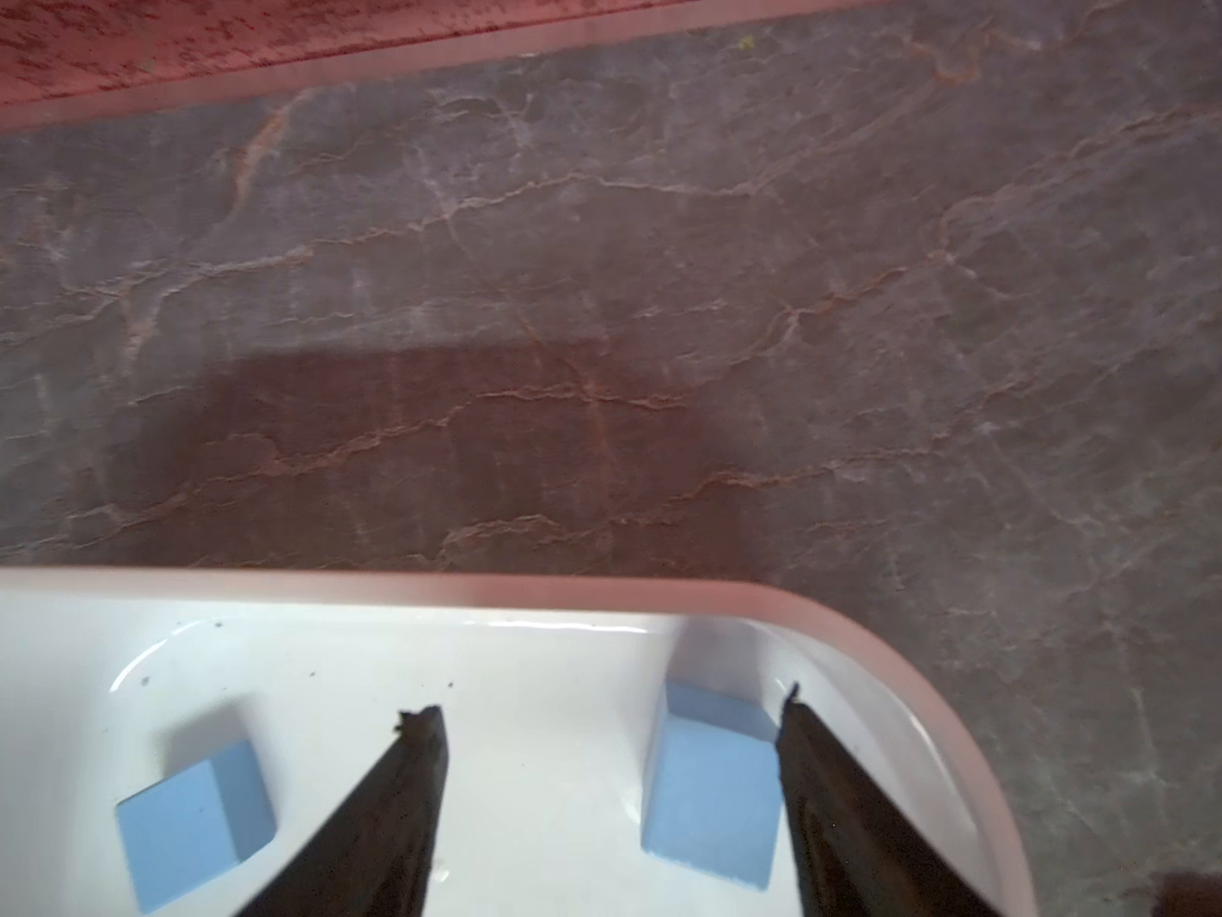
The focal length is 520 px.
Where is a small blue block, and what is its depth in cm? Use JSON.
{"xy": [195, 823], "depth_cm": 14.0}
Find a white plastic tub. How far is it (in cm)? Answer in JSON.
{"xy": [63, 682], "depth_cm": 14.4}
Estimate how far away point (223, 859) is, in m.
0.139
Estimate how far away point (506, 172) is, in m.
0.184
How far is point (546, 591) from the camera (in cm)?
9.5
